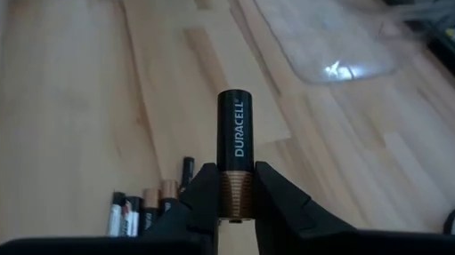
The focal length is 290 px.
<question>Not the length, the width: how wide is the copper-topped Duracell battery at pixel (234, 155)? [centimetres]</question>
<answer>1.3 cm</answer>
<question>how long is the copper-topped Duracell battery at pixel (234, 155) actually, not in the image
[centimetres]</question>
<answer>4.9 cm</answer>
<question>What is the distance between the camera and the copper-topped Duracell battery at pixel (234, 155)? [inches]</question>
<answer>4.1 in</answer>
